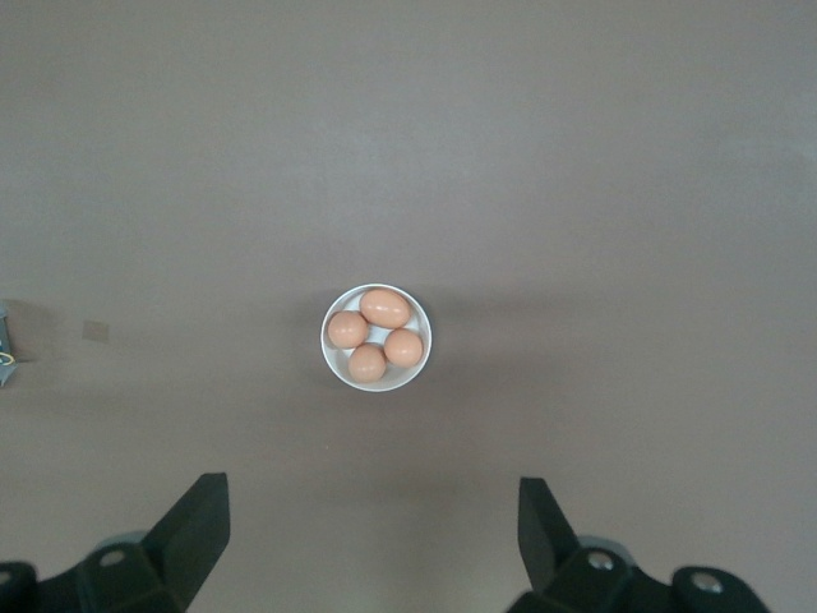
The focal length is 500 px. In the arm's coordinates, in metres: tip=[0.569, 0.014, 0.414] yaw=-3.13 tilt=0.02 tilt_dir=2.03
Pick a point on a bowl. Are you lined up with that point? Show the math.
Bowl: at (396, 377)
Where the gripper would land: (395, 317)
Error right in the picture ≈ 0.000 m
Error up in the picture ≈ -0.068 m
Picture right, in the arm's axes = (cos(yaw), sin(yaw)) = (cos(-3.13), sin(-3.13)) = (-1.000, -0.012)
Picture up, in the arm's axes = (-sin(yaw), cos(yaw)) = (0.012, -1.000)
Move = error right × picture right + error up × picture up = 0.000 × (-1.000, -0.012) + (-0.068) × (0.012, -1.000) = (-0.001, 0.068) m
Goal = tip + move = (0.569, 0.014) + (-0.001, 0.068) = (0.568, 0.082) m
Length of the move = √((-0.001)² + 0.068²) = 0.068 m
Lined up (within 0.02 m)? 0.068 ≥ 0.02, so no
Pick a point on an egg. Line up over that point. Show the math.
Egg: at (384, 307)
Where the gripper would land: (395, 317)
Error right in the picture ≈ -0.011 m
Error up in the picture ≈ 0.011 m
Picture right, in the arm's axes = (cos(yaw), sin(yaw)) = (cos(-3.13), sin(-3.13)) = (-1.000, -0.012)
Picture up, in the arm's axes = (-sin(yaw), cos(yaw)) = (0.012, -1.000)
Move = error right × picture right + error up × picture up = -0.011 × (-1.000, -0.012) + 0.011 × (0.012, -1.000) = (0.011, -0.011) m
Goal = tip + move = (0.569, 0.014) + (0.011, -0.011) = (0.580, 0.003) m
Length of the move = √(0.011² + (-0.011)²) = 0.016 m
Lined up already (within 0.02 m)? 0.016 < 0.02, so yes
